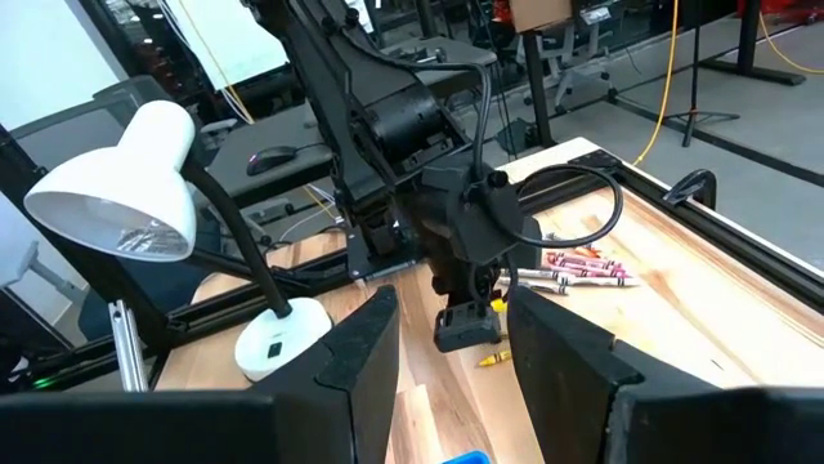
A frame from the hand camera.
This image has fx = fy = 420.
hmm, the yellow crayon @ (496, 358)... left of my hand or right? -> From what I can see, right.
Am I, at my fingertips, closer than 75cm to the white lamp @ (110, 200)? Write 1 for yes and 0 for no. -> 1
Give the vertical distance between the gripper's pointing direction and the yellow crayon @ (496, 358) in the hand-mounted camera view. [cm] -> You need 22.0cm down.
Would the gripper still be short of the yellow crayon @ (496, 358) after advancing 40cm in the direction it points? Write 1 for yes and 0 for no. -> 0
